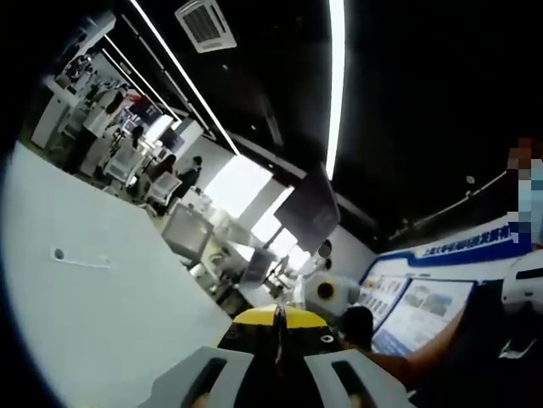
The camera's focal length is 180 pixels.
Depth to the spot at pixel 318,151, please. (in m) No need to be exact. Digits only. 3.2
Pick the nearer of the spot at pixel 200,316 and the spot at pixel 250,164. spot at pixel 200,316
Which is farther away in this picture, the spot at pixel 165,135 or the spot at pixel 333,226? spot at pixel 165,135
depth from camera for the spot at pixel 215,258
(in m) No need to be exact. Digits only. 2.3
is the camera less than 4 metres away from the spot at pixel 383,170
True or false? True
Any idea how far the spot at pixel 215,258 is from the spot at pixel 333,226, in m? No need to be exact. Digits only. 1.8
